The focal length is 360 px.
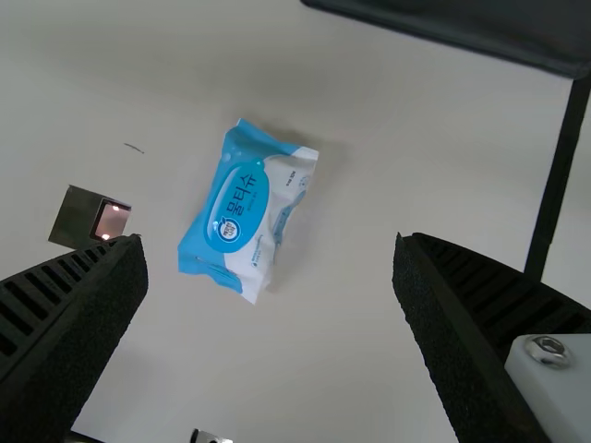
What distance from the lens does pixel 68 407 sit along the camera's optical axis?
0.072 metres

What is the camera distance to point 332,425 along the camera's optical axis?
13.07 inches

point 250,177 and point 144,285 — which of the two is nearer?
point 144,285

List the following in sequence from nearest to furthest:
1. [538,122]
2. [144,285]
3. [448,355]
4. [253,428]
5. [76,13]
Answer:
[448,355], [144,285], [253,428], [538,122], [76,13]

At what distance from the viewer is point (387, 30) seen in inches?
14.52

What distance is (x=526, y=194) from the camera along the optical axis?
34.9 cm

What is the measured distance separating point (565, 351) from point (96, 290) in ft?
0.316

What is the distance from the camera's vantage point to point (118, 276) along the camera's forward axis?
0.096 m

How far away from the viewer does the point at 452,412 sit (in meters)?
0.075

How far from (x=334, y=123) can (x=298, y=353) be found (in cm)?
22.5

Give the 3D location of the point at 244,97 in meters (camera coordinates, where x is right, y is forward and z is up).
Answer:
(-0.053, 0.366, 0.125)

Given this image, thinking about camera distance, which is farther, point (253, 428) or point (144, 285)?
point (253, 428)

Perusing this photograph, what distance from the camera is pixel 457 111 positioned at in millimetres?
359

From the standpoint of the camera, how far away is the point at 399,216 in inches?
13.77

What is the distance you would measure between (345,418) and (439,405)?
0.087 meters

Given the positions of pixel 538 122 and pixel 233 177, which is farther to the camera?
pixel 538 122

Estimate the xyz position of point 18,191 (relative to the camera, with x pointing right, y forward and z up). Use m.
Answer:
(-0.282, 0.363, 0.030)

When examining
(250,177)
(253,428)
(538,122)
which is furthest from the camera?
(538,122)

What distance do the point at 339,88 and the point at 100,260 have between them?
31.9 centimetres

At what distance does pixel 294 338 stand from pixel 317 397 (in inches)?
2.28

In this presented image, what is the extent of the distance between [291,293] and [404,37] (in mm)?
283

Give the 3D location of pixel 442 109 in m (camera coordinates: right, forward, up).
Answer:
(0.146, 0.359, 0.111)

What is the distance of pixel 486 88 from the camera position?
1.181 feet
